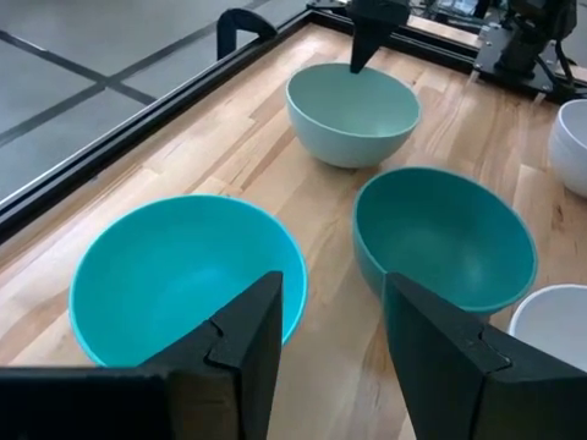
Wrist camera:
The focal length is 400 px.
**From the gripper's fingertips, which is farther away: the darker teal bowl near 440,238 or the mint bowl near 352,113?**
The mint bowl

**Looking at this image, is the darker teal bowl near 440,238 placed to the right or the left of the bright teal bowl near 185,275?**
Right

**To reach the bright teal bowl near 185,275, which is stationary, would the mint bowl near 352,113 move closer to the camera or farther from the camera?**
Closer

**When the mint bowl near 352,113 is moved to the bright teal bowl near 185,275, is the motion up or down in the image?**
Down

